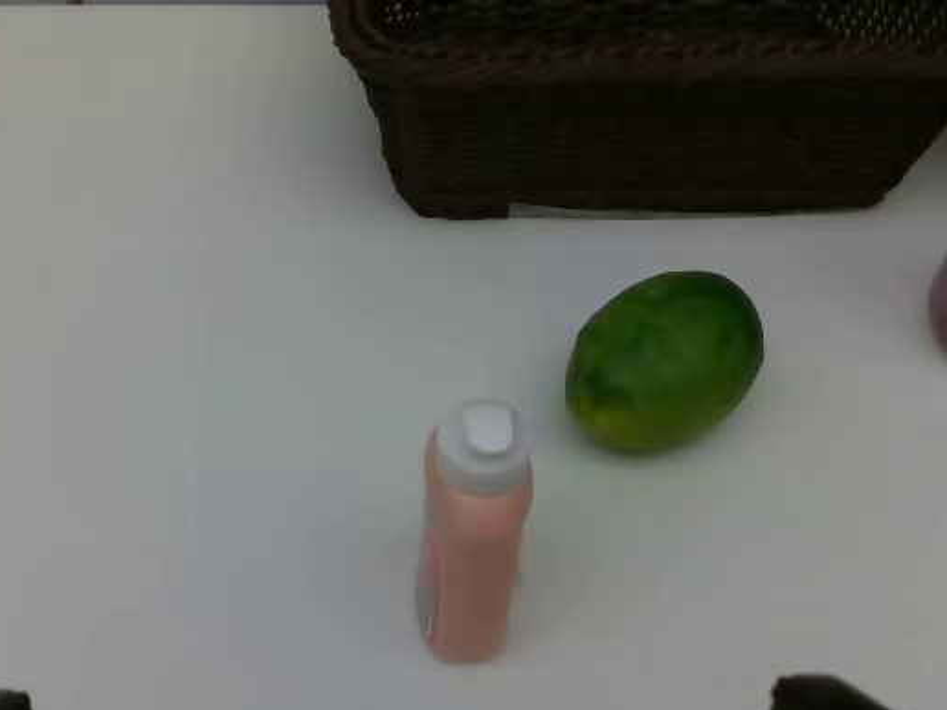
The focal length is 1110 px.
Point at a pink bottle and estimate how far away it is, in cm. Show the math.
Location: (474, 532)
Opposite edges: (423, 528), (522, 535)
Size in pixels = sqrt((522 - 423)^2 + (535 - 528)^2) = 99 px
Actual size: about 3.2 cm
Distance from the camera = focal length * actual size / size in pixels = 1110 * 3.2 / 99 = 35.9 cm
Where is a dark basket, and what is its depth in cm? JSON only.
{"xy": [637, 101], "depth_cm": 47.3}
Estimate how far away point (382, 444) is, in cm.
46.0
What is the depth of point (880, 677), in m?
0.395
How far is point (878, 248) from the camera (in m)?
0.533
